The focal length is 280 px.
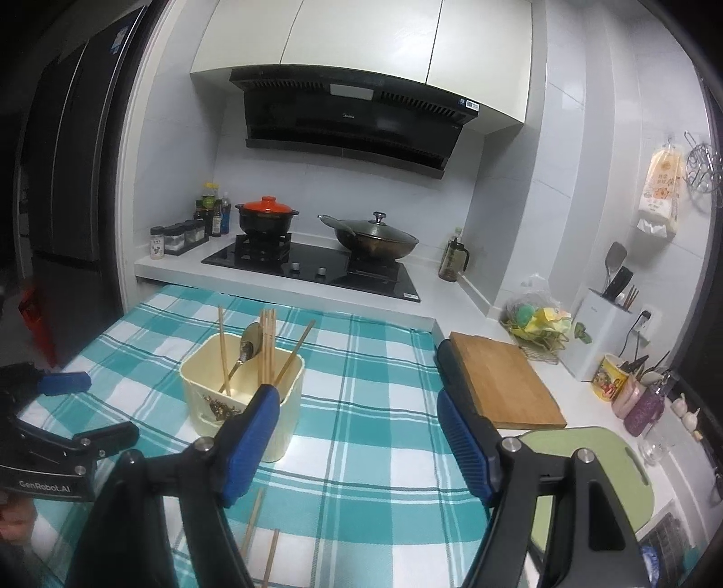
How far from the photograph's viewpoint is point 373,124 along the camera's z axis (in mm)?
893

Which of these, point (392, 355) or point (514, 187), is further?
point (514, 187)

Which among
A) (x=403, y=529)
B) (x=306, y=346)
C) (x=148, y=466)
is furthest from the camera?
(x=306, y=346)

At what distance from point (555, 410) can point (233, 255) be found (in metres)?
1.071

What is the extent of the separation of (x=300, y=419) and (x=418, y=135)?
1043mm

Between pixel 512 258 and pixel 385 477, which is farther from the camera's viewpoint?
pixel 512 258

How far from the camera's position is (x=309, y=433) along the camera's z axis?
0.420 meters

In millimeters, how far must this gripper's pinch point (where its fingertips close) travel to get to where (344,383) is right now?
433

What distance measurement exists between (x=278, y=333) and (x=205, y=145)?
97.7 centimetres

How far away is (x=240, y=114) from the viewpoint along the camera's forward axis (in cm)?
98.8

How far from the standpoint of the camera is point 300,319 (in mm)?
735

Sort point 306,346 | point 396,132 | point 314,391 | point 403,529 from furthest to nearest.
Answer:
point 396,132, point 306,346, point 314,391, point 403,529

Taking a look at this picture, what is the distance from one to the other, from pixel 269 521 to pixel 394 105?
120.0 centimetres

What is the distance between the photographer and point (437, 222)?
3.993ft

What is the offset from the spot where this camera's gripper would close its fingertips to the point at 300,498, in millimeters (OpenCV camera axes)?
(-78, 216, 184)

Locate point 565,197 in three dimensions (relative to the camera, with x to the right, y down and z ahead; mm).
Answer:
(701, -388, 677)

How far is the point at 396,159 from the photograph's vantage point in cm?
102.7

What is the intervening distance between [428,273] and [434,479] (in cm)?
97.4

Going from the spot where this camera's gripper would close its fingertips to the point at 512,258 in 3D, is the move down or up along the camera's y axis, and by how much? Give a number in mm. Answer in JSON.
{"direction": "up", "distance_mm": 214}

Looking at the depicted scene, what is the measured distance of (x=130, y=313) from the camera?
57.1 centimetres

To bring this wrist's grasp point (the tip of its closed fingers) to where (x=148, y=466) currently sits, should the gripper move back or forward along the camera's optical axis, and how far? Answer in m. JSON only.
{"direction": "back", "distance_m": 0.067}

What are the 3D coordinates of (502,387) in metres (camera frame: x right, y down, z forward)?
(0.294, 0.151, 0.493)

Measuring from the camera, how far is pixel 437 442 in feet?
1.476

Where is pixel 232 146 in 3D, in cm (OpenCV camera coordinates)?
(-59.9, -79.7, 106.1)

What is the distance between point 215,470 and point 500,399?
51.8 centimetres

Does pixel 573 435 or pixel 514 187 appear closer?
pixel 573 435

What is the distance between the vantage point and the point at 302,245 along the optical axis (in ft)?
3.924
